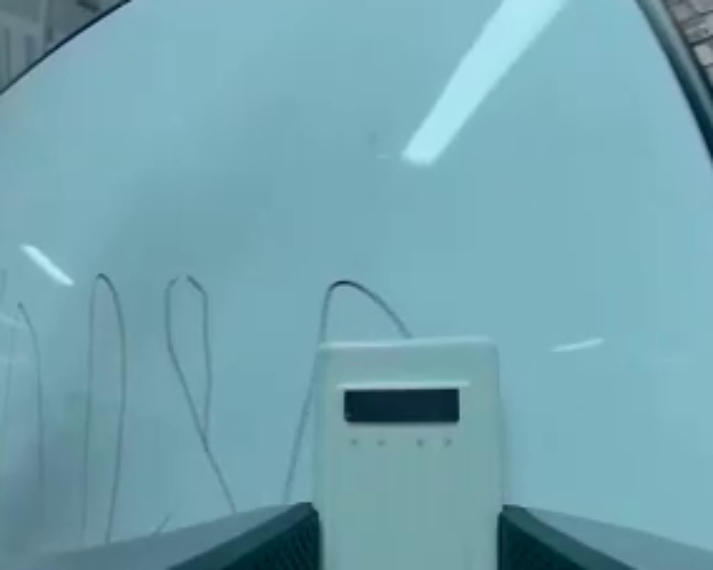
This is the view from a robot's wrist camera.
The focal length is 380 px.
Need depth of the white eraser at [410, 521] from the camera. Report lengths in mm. ~87 mm
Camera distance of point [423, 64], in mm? ~192 mm
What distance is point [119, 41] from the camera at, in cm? ~37.9 cm
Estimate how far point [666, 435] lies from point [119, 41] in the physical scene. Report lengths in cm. ~57.9 cm
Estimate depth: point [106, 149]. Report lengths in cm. ~27.1 cm
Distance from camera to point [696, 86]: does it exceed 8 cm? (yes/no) Yes
